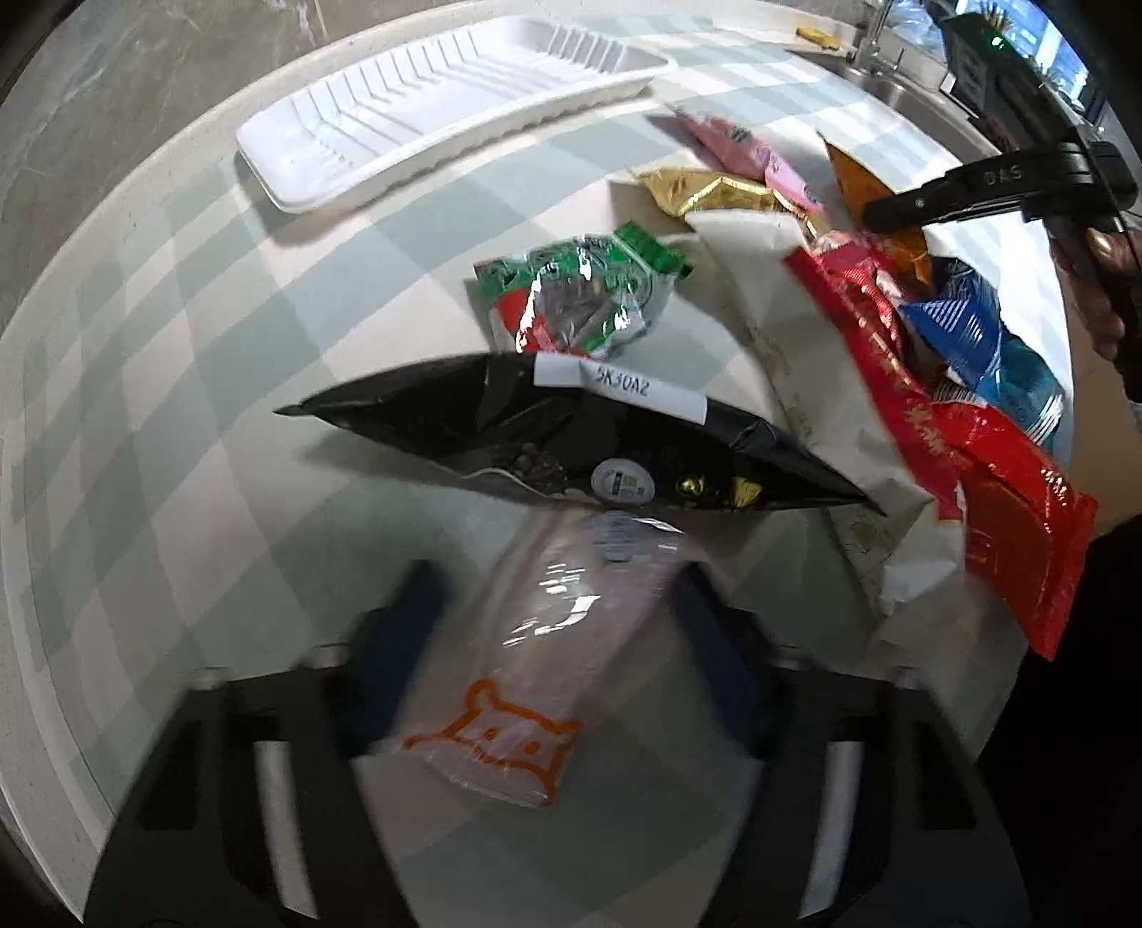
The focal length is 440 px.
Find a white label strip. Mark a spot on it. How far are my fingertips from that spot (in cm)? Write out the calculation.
Where the fingertips would meet: at (556, 577), depth ≈ 13.1 cm
White label strip: at (620, 385), depth ≈ 9.5 cm
Ahead = object depth - fingertip depth = 9.5 - 13.1 = -3.6 cm
Right of the fingertips ≈ 1.4 cm
Down from the fingertips ≈ -5.2 cm
Total distance = √(ahead² + right² + down²) = √((-3.6)² + 1.4² + (-5.2)²) = 6.5 cm
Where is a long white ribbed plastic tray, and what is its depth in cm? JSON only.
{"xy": [382, 120], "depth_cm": 21.5}
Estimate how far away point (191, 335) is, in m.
0.155
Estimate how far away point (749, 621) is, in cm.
8.7
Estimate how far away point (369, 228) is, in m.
0.173
